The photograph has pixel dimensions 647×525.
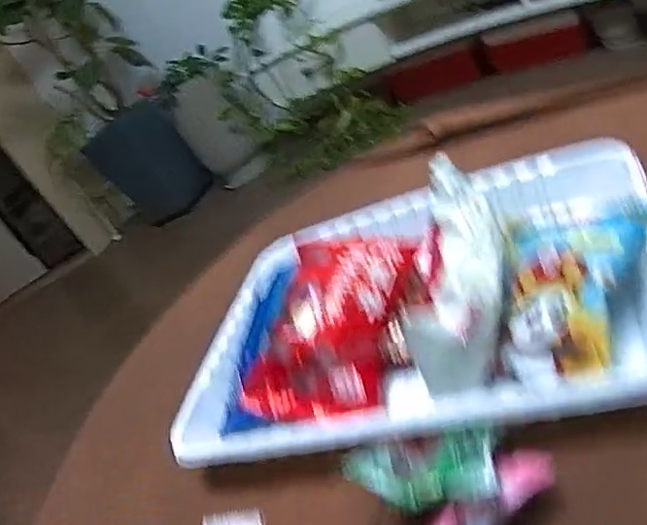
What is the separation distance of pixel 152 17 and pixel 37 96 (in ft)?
2.550

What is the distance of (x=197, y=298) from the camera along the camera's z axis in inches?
21.29

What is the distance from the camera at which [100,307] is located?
2.473 meters

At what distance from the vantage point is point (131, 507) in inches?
13.75

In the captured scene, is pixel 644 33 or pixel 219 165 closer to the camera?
pixel 644 33

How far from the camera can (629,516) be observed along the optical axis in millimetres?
179

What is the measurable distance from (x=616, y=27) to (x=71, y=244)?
285.6 cm

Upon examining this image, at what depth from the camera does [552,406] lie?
21.1 cm

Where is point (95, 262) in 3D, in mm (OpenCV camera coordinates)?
(-1223, -53, 3063)

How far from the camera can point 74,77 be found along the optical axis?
246.8 cm

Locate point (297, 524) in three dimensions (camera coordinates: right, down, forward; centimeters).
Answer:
(-1.4, 12.3, 26.4)

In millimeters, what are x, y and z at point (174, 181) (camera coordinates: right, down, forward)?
(-666, -381, 2615)

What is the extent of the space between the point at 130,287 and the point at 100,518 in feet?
7.108

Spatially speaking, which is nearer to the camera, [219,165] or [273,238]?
[273,238]

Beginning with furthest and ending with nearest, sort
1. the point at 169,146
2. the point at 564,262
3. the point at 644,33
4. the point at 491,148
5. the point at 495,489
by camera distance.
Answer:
the point at 169,146, the point at 644,33, the point at 491,148, the point at 564,262, the point at 495,489

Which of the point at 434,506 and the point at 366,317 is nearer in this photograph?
the point at 434,506

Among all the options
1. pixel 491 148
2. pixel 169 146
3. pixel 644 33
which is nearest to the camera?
pixel 491 148

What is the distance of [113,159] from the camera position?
8.359 ft

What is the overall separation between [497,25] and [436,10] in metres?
0.269

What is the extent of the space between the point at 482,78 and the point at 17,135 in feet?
7.312

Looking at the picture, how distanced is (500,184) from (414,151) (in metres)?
0.191

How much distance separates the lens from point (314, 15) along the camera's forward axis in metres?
2.431

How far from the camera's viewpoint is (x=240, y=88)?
7.884 ft
